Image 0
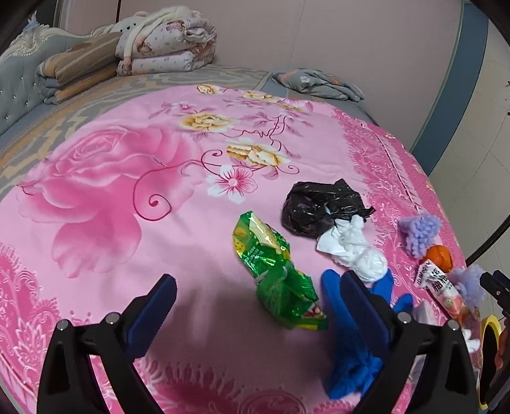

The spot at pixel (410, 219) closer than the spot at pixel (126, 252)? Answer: No.
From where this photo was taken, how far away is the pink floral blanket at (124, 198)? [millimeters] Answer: 203mm.
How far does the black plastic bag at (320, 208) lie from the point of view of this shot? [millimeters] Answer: 202mm.
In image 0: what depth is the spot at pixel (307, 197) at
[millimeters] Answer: 203mm.
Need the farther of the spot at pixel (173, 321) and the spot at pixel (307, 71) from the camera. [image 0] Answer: The spot at pixel (307, 71).
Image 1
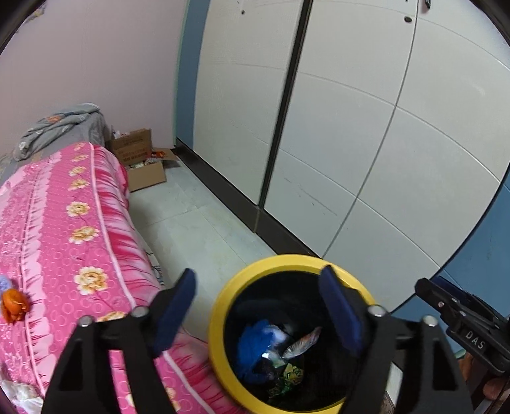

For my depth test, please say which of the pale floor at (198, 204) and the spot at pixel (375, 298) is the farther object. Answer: The pale floor at (198, 204).
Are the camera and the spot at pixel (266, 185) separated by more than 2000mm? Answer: No.
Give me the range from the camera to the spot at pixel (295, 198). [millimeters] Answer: 809mm.
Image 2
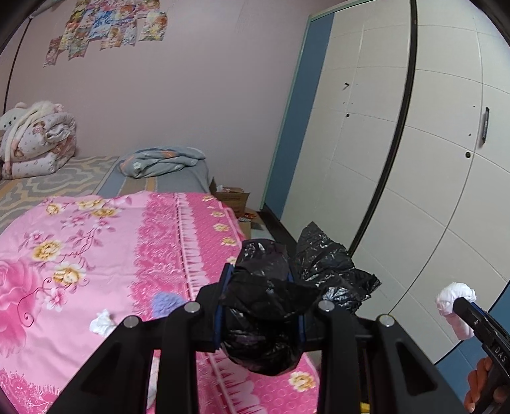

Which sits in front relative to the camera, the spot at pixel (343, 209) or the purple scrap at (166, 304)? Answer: The purple scrap at (166, 304).
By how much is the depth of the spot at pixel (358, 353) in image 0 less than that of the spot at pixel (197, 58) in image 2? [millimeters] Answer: 1143mm.
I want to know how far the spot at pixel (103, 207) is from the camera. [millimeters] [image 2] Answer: 607mm.
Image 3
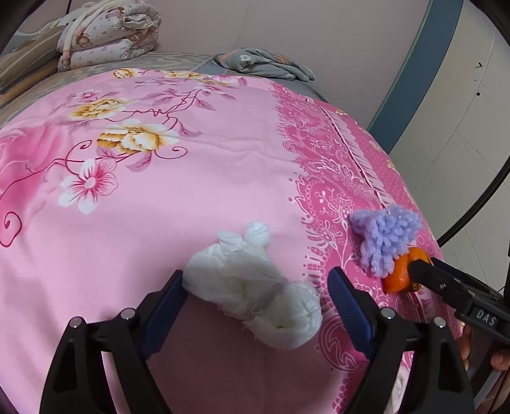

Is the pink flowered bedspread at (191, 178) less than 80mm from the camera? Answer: No.
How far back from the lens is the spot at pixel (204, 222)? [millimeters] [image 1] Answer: 1134mm.
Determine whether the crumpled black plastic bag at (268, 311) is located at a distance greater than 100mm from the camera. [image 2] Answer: No.
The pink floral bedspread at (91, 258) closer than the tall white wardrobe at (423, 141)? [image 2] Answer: Yes.
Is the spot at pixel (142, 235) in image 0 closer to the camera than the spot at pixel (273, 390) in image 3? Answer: No.
